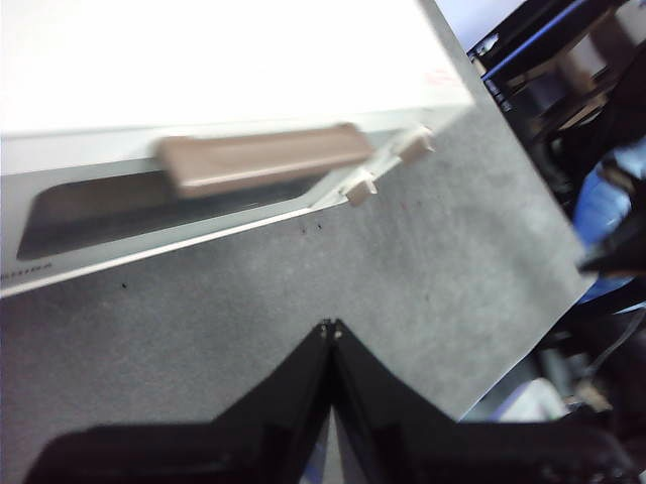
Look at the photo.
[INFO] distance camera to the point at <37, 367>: 29.7 centimeters
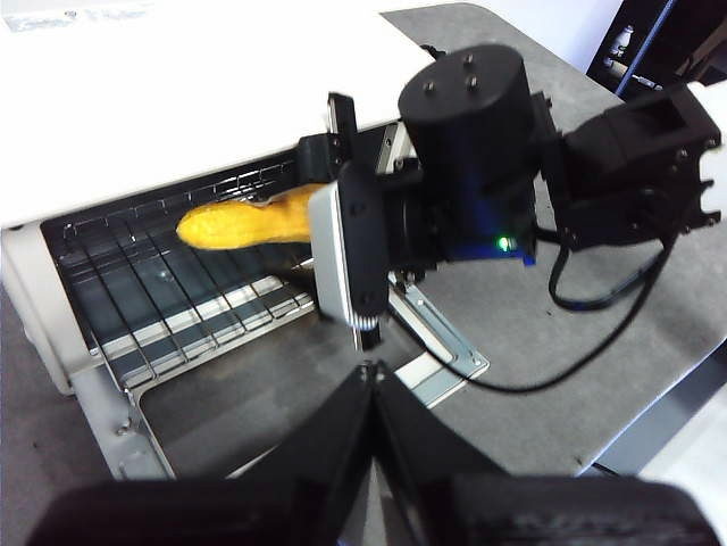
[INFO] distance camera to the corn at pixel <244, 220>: 32.3 centimeters
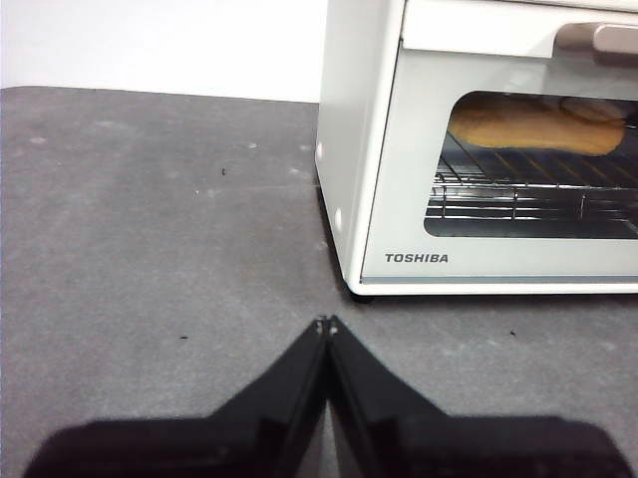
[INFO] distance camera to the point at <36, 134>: 50.8 centimeters
